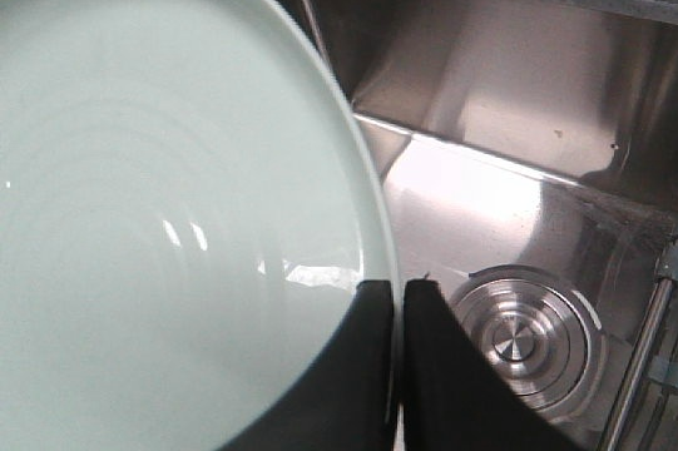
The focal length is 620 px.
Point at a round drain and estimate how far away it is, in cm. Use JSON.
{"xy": [535, 328], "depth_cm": 50.5}
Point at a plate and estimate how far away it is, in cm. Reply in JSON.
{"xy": [193, 228], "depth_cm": 15.8}
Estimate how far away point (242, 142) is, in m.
0.16
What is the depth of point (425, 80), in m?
0.58
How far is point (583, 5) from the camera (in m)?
0.43
